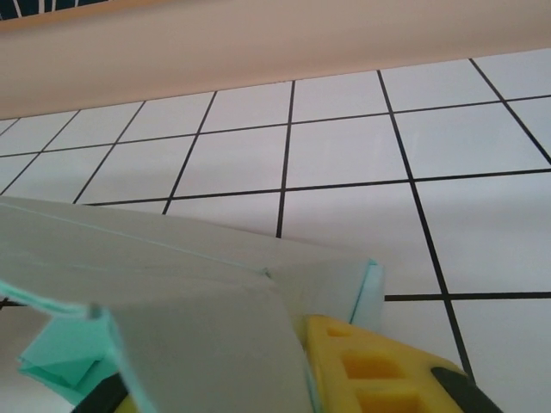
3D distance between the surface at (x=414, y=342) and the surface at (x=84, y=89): 52.4 centimetres.
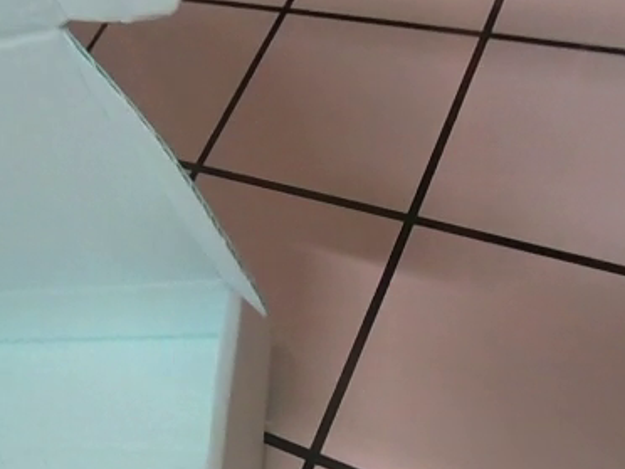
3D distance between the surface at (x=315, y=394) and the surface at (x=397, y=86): 14.4 centimetres.
